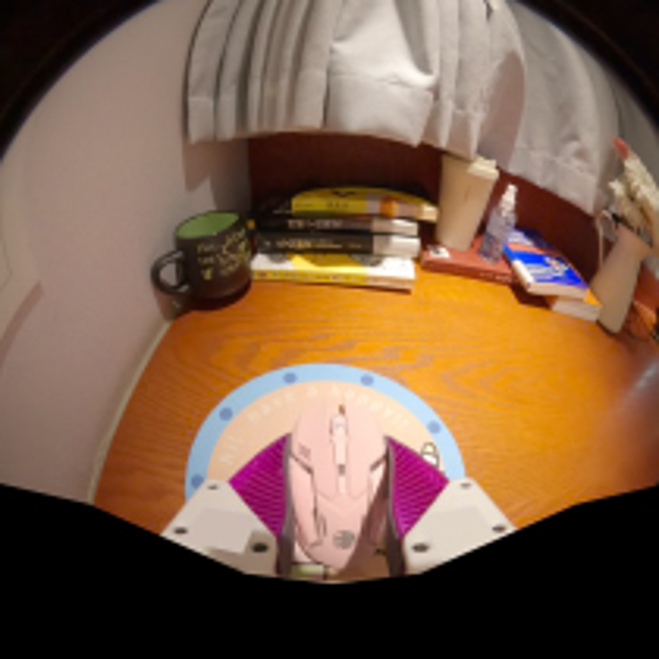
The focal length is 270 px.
Please compute the straight-line distance between the surface at [114, 437] and the surface at [475, 324]. (Unit: centimetres) Answer in JSON.

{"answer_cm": 42.0}

Tell me which of the surface at [240, 331] and the surface at [487, 403] is more distant from the lens. Answer in JSON.

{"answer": "surface at [240, 331]"}

So how far away from us is the surface at [547, 387] in this picture? (Unit: centimetres) Answer in JSON.

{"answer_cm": 23.4}

Which has the larger distance to the camera, the surface at [462, 349] or the surface at [114, 437]? Answer in JSON.

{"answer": "surface at [462, 349]"}

what is distance between the surface at [487, 403] and the surface at [240, 331]
(Unit: centimetres) Answer in JSON.

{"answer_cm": 26.7}

Determine the distance from the surface at [547, 387] to the surface at [494, 196]. (Unit: centimetres) Answer in JSON.

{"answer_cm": 37.9}

